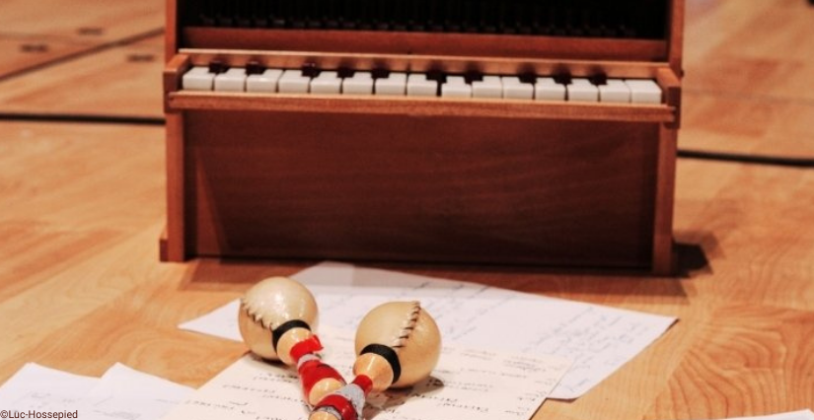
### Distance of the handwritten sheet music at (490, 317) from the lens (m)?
1.26 m

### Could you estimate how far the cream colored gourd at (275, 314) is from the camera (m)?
1.13 m

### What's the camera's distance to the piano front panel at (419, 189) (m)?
1.37 m

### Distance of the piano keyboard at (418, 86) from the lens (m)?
1.28 m

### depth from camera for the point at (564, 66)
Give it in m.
1.31 m

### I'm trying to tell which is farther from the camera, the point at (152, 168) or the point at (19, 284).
the point at (152, 168)

